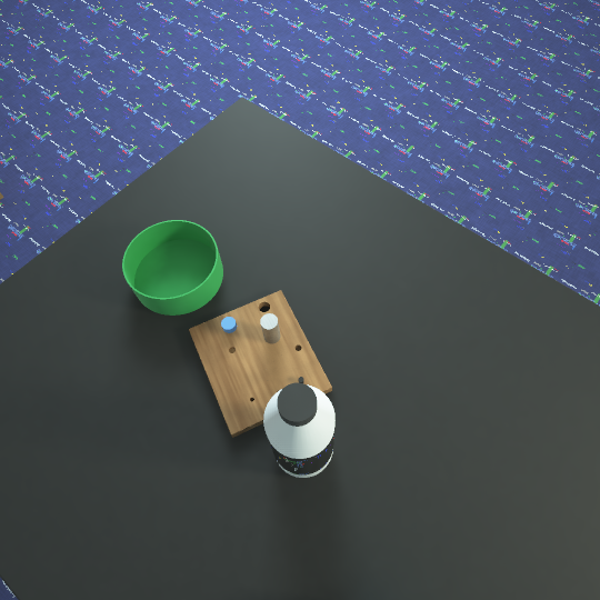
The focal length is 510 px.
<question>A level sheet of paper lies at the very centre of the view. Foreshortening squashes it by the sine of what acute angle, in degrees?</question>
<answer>61</answer>
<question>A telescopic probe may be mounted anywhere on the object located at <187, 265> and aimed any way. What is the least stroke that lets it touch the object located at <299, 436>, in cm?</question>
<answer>17</answer>
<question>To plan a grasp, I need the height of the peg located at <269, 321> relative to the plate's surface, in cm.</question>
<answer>4</answer>
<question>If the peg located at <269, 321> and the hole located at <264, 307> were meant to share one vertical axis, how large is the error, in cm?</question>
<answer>4</answer>
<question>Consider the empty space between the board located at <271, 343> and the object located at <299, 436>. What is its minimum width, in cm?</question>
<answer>1</answer>
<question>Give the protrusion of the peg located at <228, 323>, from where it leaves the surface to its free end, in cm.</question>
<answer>1</answer>
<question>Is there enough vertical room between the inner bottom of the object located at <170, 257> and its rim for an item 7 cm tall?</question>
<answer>Nope.</answer>
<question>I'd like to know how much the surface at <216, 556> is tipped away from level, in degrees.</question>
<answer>0</answer>
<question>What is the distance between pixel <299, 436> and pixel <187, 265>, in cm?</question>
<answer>30</answer>
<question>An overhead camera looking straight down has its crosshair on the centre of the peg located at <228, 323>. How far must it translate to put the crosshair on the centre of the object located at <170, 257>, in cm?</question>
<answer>10</answer>
